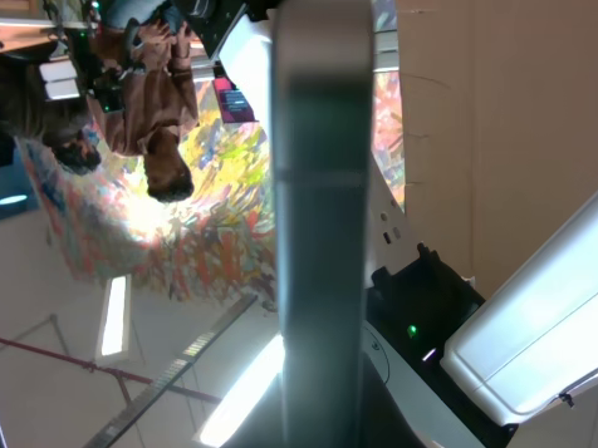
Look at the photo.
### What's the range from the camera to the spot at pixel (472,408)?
Estimated at 0.218m.

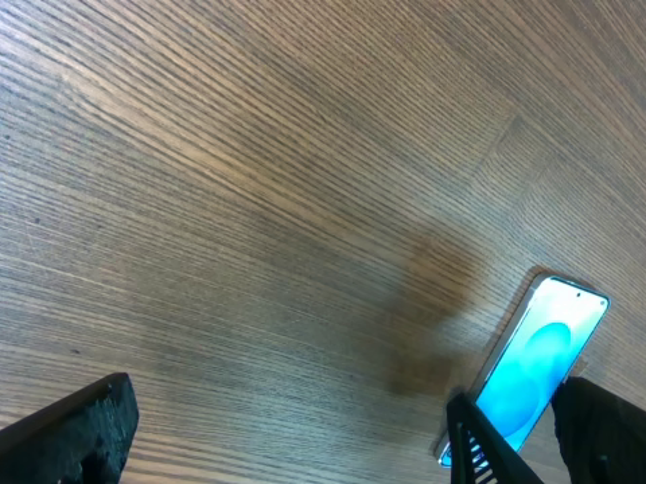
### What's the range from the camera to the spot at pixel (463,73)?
Estimated at 0.192m.

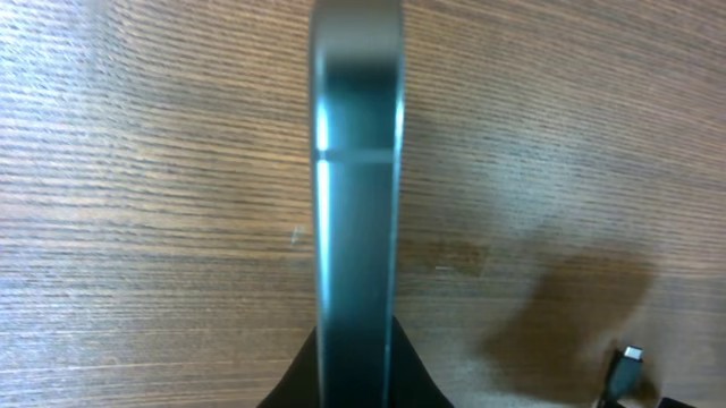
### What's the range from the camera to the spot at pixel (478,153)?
Estimated at 0.155m.

